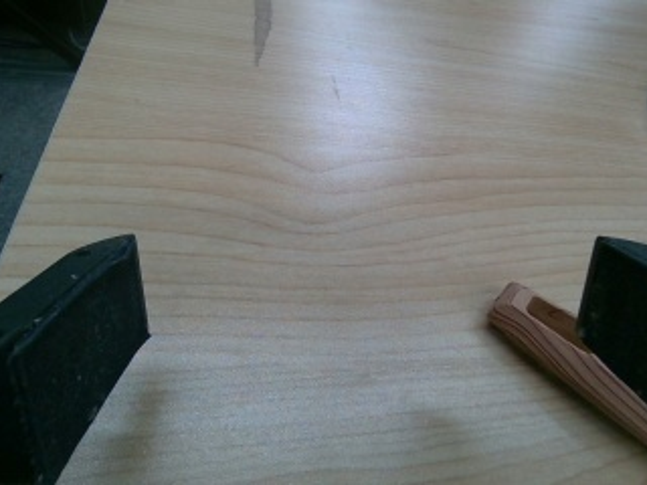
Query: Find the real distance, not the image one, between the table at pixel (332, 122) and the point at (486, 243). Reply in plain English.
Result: I get 7.7 centimetres.
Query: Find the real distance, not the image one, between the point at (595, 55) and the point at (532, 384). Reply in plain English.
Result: I get 22.8 centimetres.
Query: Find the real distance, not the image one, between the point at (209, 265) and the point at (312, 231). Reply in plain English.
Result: I get 3.5 centimetres.
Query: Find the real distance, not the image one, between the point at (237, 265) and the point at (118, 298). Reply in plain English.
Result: I get 5.4 centimetres.
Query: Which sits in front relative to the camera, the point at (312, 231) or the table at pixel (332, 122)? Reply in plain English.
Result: the point at (312, 231)
